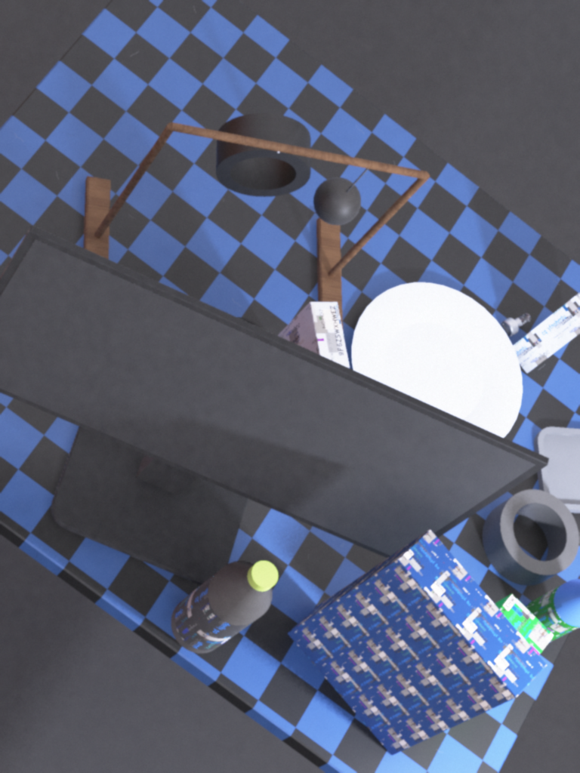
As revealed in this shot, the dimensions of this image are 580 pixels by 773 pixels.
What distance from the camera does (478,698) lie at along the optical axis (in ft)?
6.649

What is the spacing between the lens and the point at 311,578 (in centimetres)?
227.8

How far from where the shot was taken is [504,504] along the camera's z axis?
236.7cm

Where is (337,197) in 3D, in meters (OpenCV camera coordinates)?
(0.056, -0.221, 2.229)

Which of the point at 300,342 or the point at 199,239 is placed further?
the point at 199,239

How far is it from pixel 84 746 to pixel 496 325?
981 millimetres

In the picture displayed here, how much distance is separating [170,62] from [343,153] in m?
0.259

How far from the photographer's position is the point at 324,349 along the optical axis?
2198 mm

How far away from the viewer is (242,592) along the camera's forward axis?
204.0 centimetres

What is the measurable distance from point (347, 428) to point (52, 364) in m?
0.321

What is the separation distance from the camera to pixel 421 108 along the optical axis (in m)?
3.676

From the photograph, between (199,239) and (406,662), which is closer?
(406,662)

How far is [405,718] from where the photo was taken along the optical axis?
215.9 cm

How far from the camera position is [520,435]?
2471mm

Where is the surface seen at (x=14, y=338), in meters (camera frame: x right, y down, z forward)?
(-0.287, -0.050, 1.986)

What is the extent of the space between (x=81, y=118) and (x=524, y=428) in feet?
2.273

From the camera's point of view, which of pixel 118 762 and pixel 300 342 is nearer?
pixel 300 342
